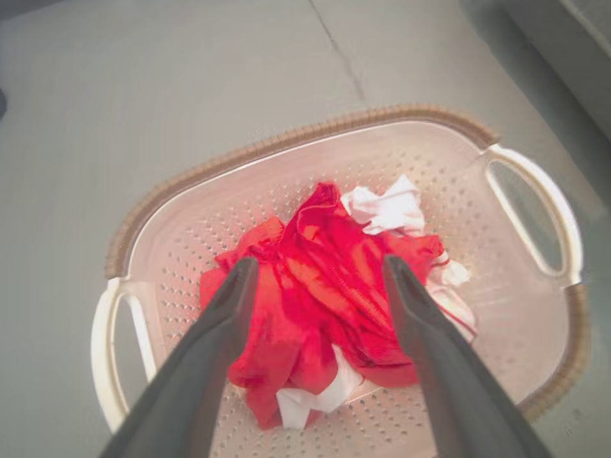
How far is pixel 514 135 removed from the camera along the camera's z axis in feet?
1.316

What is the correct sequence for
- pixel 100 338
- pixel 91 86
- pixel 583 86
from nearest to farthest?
pixel 100 338
pixel 583 86
pixel 91 86

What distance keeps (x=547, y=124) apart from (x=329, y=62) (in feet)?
1.051

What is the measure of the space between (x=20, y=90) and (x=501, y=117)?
2.215 ft

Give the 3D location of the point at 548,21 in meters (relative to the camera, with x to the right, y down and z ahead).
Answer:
(0.284, -0.243, 0.328)

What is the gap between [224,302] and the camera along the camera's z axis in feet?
0.276

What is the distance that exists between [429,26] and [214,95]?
35.0 cm

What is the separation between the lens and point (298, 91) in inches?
16.91

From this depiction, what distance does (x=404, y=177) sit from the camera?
0.253 m

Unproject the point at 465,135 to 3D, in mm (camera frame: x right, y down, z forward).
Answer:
(112, -65, 208)

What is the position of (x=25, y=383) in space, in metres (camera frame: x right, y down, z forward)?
(-0.283, 0.156, 0.322)

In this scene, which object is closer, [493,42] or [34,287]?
[34,287]

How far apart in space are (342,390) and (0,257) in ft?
1.333

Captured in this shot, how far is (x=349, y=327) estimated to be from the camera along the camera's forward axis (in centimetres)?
23.4

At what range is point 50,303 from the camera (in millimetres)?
347

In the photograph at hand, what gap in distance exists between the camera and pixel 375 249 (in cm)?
24.8

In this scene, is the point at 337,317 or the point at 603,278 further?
the point at 603,278

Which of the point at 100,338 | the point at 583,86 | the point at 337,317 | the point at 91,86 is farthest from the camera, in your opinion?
the point at 91,86

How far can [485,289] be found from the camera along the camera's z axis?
9.80 inches

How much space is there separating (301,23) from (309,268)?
1.356ft

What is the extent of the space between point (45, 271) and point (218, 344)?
15.42 inches

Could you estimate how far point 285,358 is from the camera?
9.01 inches

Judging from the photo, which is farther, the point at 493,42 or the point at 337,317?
the point at 493,42
